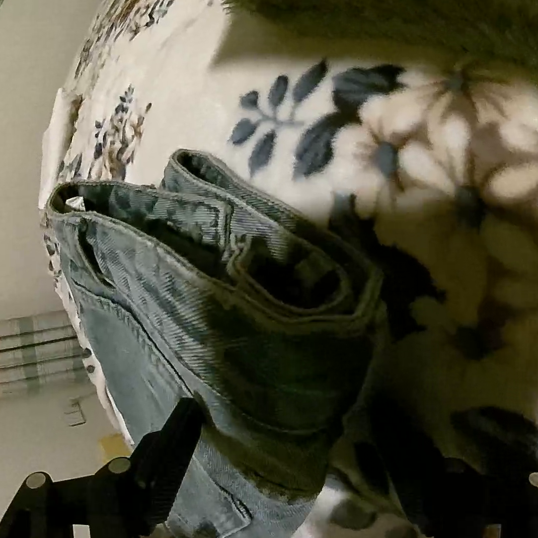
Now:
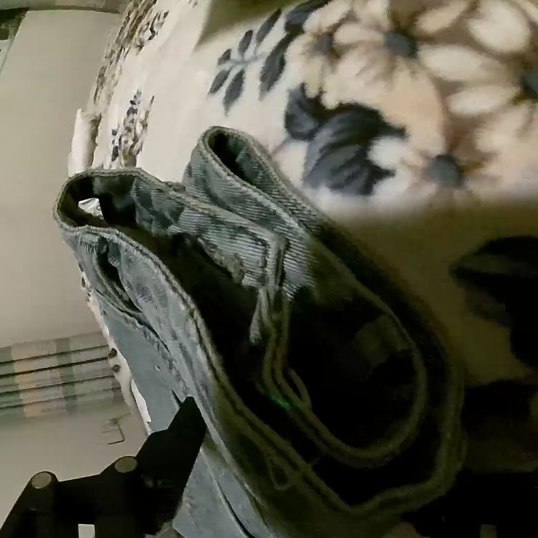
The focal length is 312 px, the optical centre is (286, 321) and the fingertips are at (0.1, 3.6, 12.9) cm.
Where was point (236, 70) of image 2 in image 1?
[266, 128]
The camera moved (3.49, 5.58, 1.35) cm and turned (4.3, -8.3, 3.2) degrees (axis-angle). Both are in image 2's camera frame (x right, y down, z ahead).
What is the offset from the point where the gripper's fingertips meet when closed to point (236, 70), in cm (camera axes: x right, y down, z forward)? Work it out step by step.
Same point in image 1: (266, 128)
Lens distortion: too large to triangulate
Depth by eye ≈ 13.6 cm
Right of the camera ≈ -2.9 cm
Down from the camera ≈ -14.7 cm
From the fingertips = (right, down, depth) - fingertips = (-2.9, -14.7, 13.6) - (0.1, 3.6, 12.9) = (-3.0, -18.3, 0.7) cm
Between the fingers? no
